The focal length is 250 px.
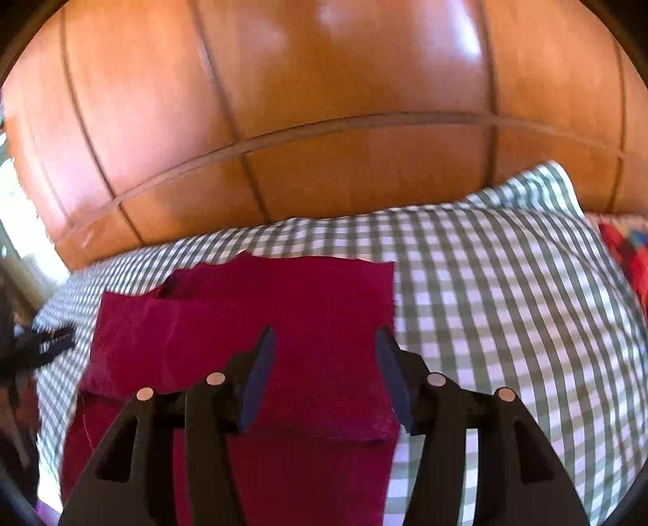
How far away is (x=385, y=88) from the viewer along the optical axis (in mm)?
245

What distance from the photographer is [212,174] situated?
1.213 ft

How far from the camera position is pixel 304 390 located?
0.593ft

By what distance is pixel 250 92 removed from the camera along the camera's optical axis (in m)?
0.27

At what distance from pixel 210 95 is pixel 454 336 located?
1.415 ft

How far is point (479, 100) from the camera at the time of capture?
223 mm

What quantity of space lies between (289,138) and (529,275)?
0.36 metres

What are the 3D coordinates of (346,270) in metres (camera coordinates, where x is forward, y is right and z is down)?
(0.263, 0.029, 0.002)

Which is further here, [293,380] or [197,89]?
[197,89]

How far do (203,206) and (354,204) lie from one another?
27.6 cm

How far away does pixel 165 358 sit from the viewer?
23.0 cm

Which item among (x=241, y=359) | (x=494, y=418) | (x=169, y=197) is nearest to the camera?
(x=494, y=418)

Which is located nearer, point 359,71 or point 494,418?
point 494,418

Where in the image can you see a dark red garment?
[259, 324]

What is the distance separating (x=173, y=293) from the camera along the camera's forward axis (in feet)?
1.01

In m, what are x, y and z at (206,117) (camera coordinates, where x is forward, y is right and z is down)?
(0.296, -0.172, -0.231)

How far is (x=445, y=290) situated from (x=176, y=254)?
17.18 inches

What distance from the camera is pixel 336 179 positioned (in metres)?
0.35

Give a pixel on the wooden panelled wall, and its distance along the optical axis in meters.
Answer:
(324,121), 0.294 meters
